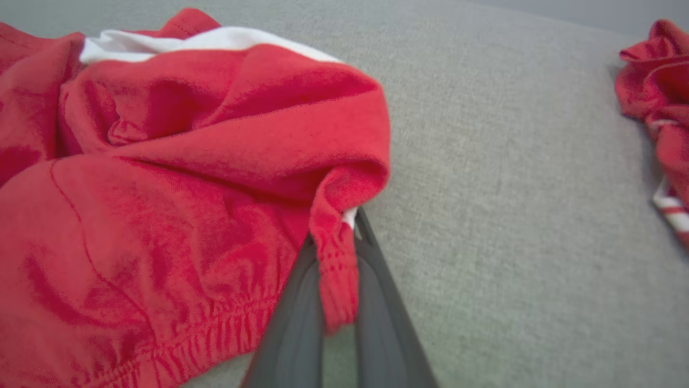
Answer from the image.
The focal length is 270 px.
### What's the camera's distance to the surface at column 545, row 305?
97 mm

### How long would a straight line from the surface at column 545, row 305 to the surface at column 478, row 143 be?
79 mm

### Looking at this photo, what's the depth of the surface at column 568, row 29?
208 mm

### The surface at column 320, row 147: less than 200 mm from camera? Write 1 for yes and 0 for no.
1

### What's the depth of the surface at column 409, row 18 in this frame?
216 mm

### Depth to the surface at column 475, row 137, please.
139 mm

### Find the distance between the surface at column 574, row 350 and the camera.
90 mm

